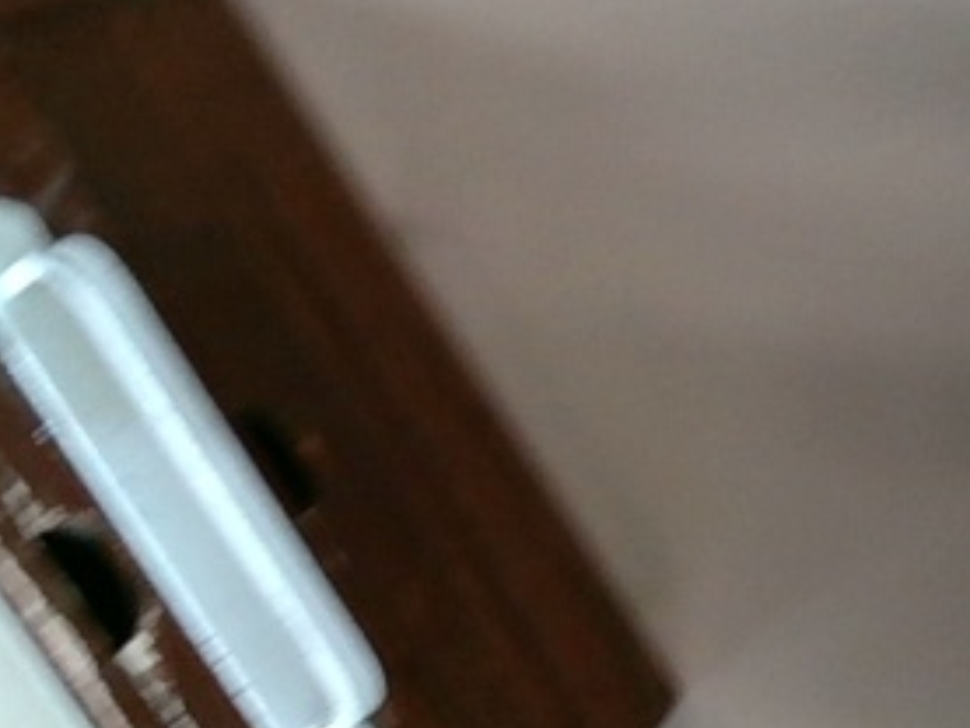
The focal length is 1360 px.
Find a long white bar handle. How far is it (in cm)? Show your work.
Pixel: (75, 334)
Edge pixels: (119, 532), (244, 448)
Size in the image = sqrt((244 - 119)^2 + (532 - 448)^2) = 151 px
Real size: about 4.3 cm
Distance = focal length * real size / size in the image = 1360 * 4.3 / 151 = 38.7 cm
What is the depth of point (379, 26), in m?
0.485
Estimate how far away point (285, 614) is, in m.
0.411
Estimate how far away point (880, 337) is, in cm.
45.2
